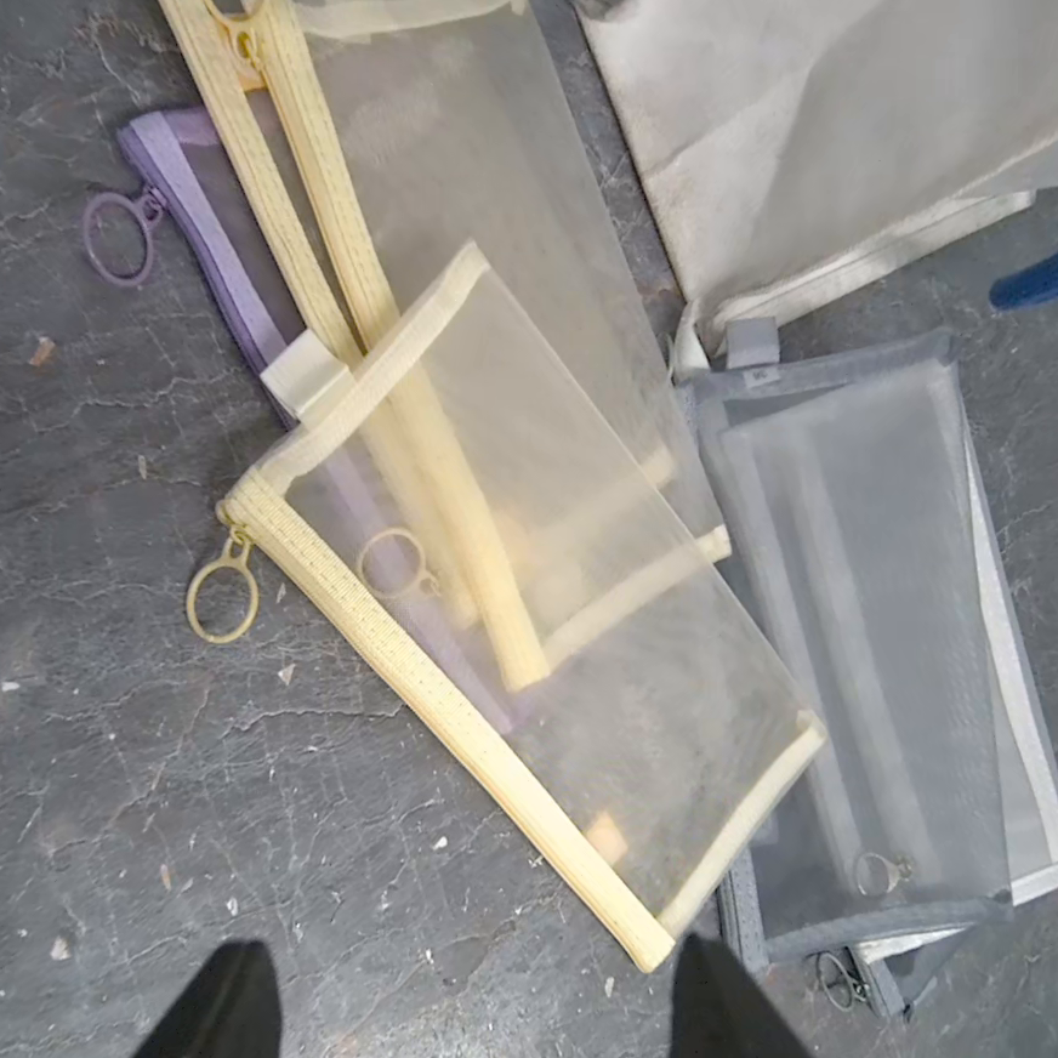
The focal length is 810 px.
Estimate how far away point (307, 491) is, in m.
0.264
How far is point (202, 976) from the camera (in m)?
0.082
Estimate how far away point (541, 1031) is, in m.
0.293
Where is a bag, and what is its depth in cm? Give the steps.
Position in the image: (657, 738)
Edge pixels: (308, 415), (789, 784)
Span in the image = √((789 − 308)² + (784 − 415)²) = 606 px
Real span ≈ 22.7 cm
Depth = focal length × real span / span in the image = 810 × 22.7 / 606 = 30.3 cm
